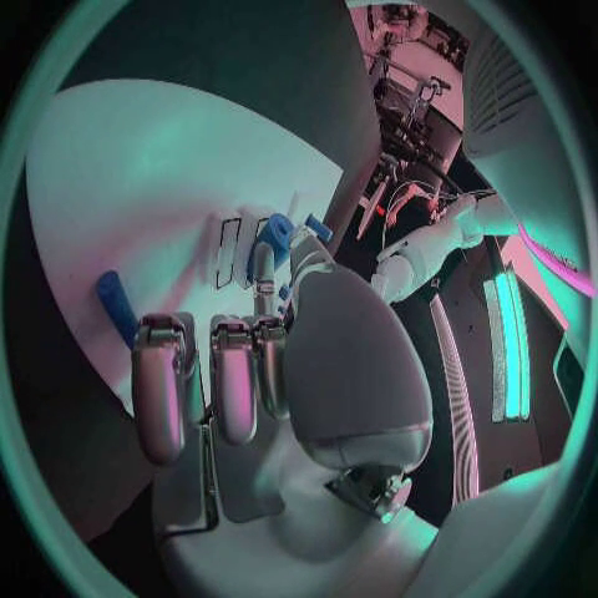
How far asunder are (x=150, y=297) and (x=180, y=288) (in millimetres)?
26

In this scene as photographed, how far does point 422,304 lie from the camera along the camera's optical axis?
2.30m

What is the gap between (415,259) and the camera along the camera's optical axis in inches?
14.15

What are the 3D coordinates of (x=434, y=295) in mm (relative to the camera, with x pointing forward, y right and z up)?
(2321, 2394, 29)

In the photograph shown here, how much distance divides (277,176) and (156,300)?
13.9 cm

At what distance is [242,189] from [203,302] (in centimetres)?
9.1

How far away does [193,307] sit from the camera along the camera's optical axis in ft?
0.46

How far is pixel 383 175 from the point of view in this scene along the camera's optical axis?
4.217 feet

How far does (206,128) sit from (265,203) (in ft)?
0.29

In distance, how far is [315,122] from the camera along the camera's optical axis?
0.479 ft

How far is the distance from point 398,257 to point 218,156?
413 mm

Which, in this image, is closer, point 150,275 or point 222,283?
point 150,275

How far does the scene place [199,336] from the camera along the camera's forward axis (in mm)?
167

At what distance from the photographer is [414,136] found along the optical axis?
417 millimetres

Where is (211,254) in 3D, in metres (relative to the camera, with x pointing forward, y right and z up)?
(0.130, -0.072, 0.029)

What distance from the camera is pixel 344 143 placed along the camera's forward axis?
230mm

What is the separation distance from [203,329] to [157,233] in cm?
10.7

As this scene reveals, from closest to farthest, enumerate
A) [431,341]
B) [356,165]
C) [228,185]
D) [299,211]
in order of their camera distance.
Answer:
[228,185], [299,211], [356,165], [431,341]

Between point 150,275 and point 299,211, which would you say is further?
point 299,211

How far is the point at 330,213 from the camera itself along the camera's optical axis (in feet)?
1.21

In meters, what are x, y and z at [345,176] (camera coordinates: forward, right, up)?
(0.321, 0.110, 0.213)

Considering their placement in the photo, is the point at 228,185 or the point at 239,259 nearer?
the point at 228,185

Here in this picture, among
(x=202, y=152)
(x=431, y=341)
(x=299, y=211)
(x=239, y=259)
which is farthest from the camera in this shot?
(x=431, y=341)
